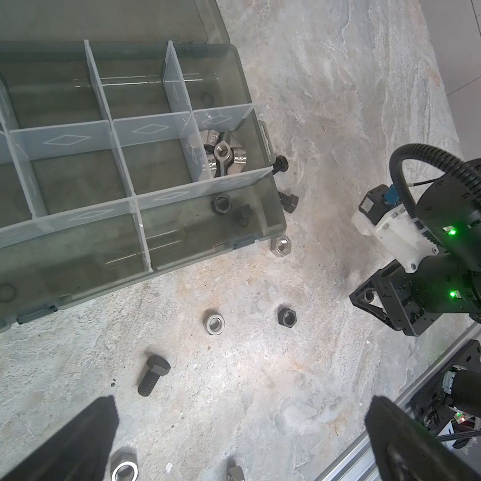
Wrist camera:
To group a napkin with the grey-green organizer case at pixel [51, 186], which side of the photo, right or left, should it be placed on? left
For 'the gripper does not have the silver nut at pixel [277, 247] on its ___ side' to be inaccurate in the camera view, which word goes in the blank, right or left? right
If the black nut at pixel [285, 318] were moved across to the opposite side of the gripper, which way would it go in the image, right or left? left
